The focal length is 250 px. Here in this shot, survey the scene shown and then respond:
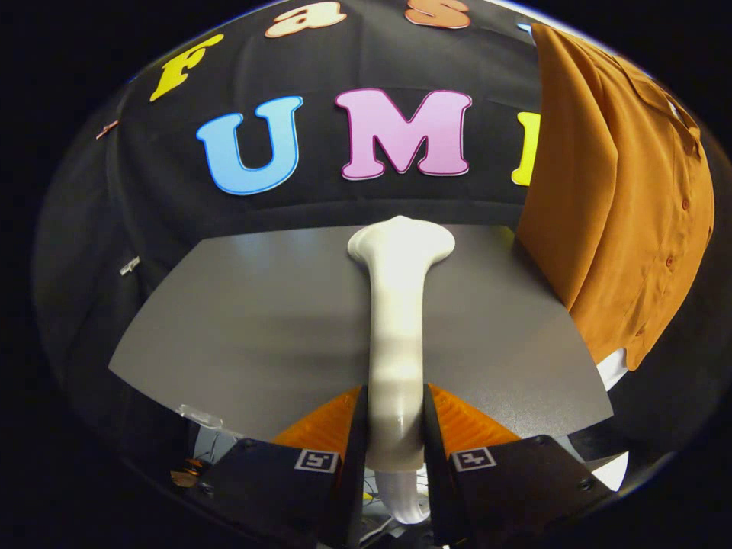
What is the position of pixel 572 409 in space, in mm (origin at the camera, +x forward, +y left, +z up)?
(111, -150, -116)

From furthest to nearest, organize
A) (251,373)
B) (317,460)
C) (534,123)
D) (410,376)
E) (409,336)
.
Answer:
(534,123)
(251,373)
(409,336)
(410,376)
(317,460)

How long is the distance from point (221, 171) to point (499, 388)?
2.669ft

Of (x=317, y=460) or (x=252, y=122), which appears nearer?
(x=317, y=460)

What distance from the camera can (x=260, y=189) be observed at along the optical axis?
640 millimetres

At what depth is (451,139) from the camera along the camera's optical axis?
22.23 inches

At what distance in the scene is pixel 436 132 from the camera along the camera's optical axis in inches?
21.74

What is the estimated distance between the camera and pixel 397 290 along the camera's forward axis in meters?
0.189

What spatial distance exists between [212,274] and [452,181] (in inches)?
25.82

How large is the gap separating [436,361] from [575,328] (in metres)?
0.145

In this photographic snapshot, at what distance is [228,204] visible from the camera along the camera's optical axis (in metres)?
0.656

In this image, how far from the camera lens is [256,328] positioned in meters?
0.220

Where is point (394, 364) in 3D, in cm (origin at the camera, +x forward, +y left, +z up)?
(14.1, -1.6, -6.2)

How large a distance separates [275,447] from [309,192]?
69.7 cm

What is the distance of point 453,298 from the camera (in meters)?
0.228

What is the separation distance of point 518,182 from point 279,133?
73.3 cm

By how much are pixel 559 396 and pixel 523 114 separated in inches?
31.88

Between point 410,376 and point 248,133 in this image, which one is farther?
point 248,133

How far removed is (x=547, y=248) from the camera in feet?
0.741

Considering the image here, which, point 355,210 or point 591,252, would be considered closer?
point 591,252

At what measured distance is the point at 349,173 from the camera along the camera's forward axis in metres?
0.633

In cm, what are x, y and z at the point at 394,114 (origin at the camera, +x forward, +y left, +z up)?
(52.1, -5.7, 47.8)

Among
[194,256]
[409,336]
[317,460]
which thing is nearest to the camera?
[317,460]
